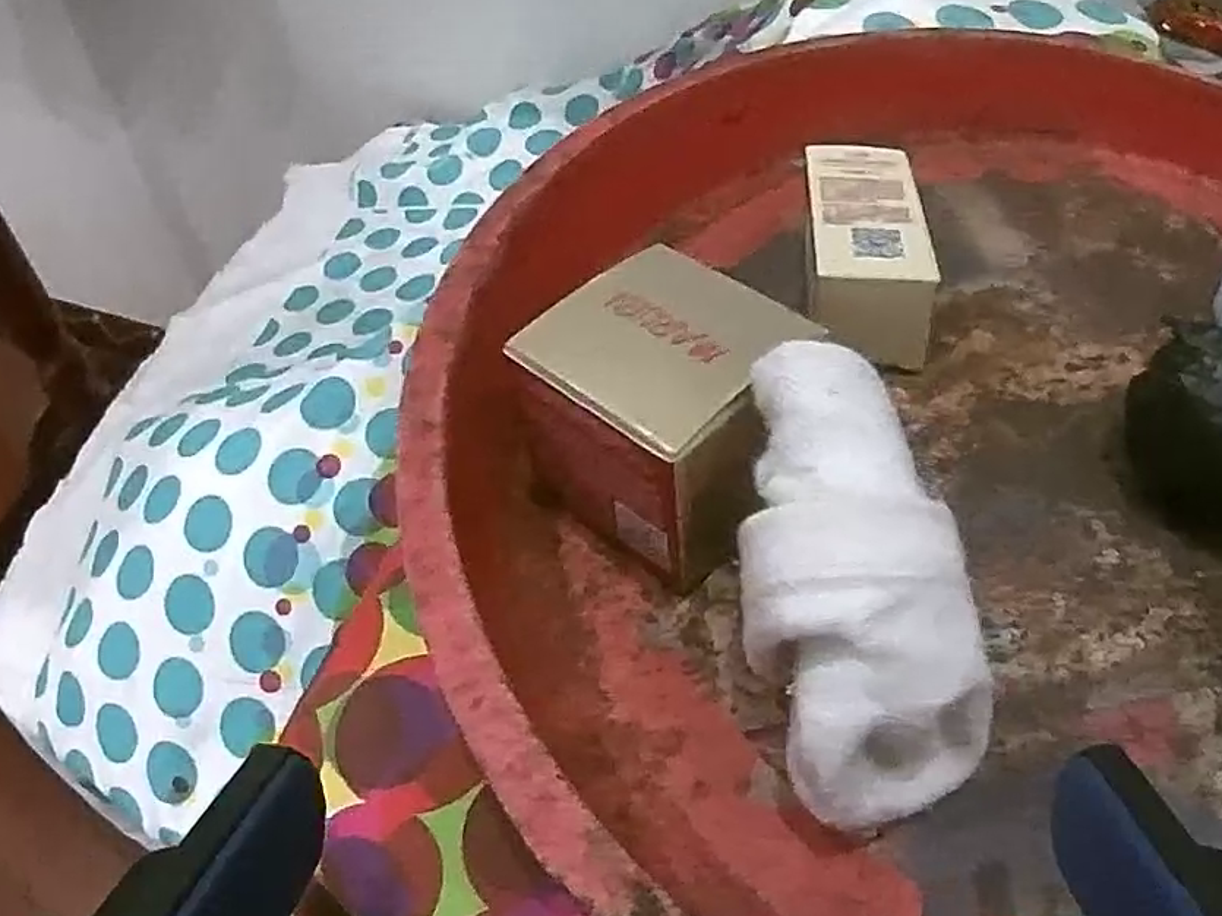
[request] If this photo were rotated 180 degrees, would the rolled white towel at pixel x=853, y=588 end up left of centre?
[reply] Yes.
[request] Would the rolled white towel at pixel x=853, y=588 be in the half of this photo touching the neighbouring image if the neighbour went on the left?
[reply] No.
